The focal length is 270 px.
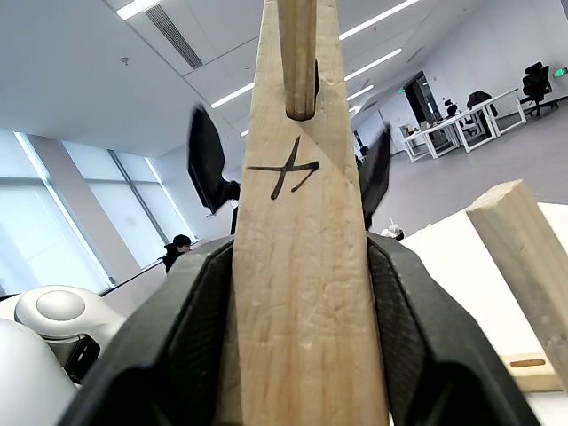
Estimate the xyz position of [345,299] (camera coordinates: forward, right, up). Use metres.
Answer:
(0.075, 0.015, -0.020)

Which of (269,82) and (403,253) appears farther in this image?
(269,82)

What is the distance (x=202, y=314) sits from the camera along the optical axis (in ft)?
0.211

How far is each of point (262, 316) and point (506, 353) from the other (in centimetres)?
37.5

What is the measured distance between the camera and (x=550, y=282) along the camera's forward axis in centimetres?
14.6

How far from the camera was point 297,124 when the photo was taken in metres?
0.104

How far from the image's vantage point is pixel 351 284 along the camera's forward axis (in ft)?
0.252

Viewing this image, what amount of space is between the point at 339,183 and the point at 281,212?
0.073 feet

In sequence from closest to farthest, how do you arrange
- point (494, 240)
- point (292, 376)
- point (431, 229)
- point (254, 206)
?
point (292, 376)
point (254, 206)
point (494, 240)
point (431, 229)

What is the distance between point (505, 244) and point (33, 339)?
1.123ft

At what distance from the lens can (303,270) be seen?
8.0cm

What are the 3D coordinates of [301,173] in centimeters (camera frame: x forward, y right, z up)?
(9.5, 0.3, 1.9)

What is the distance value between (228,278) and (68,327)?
0.827ft

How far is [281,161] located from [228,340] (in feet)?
0.201

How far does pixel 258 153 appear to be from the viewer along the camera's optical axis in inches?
3.94

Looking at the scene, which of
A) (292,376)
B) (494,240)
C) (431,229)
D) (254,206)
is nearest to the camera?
(292,376)

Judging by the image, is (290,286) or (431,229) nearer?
(290,286)

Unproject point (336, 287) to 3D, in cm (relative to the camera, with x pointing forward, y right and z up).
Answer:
(7.7, 1.2, -1.7)

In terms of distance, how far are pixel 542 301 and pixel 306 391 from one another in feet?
0.515

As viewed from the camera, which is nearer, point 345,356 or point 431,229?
point 345,356

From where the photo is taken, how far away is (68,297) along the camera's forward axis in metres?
0.254

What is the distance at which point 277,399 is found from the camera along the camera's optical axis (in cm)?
6.6

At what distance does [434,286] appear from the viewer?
0.204 feet
